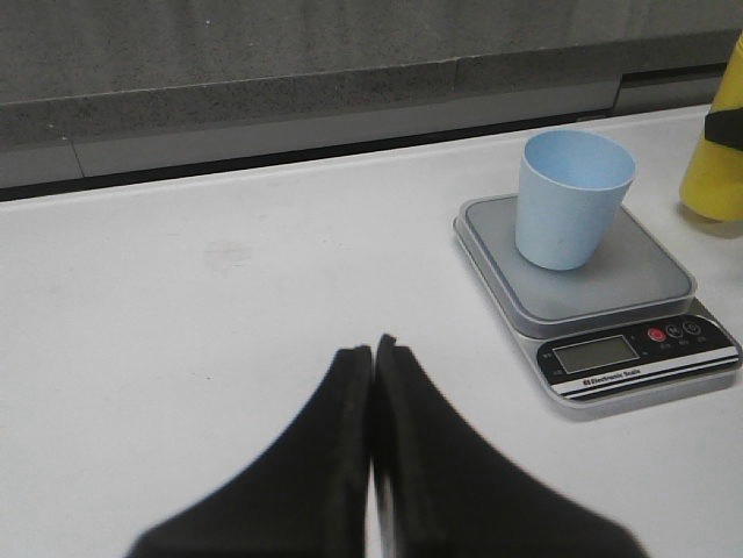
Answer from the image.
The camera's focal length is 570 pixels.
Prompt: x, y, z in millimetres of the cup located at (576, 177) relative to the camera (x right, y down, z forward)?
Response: (152, -57, 427)

